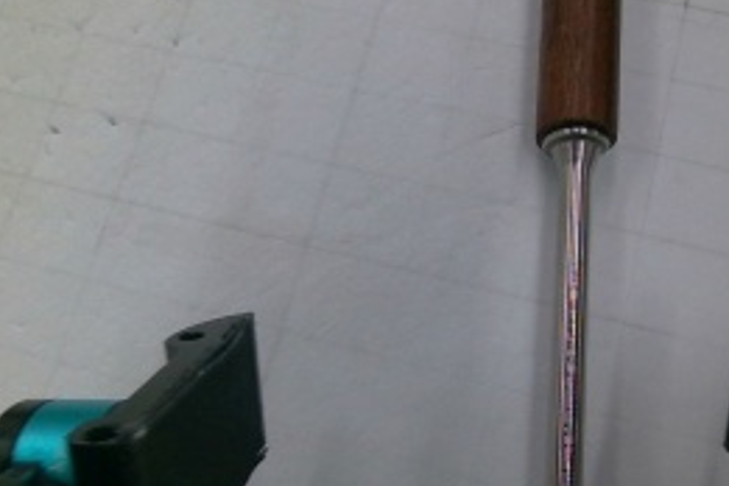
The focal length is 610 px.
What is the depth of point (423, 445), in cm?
12.6
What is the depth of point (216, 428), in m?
0.081
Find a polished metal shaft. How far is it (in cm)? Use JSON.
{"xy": [573, 146], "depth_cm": 12.6}
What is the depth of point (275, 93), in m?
0.143
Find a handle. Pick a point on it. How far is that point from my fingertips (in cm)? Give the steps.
Where the fingertips would meet: pixel (491, 352), depth: about 11.2 cm
Handle: pixel (568, 107), depth: about 12.3 cm
Forward = object depth - fingertip depth = 12.3 - 11.2 = 1.1 cm
Right of the fingertips: about 1.7 cm
Down from the fingertips: about -4.9 cm
Total distance = sqrt(forward^2 + right^2 + down^2) = sqrt(1.1^2 + 1.7^2 + (-4.9)^2) = 5.3 cm
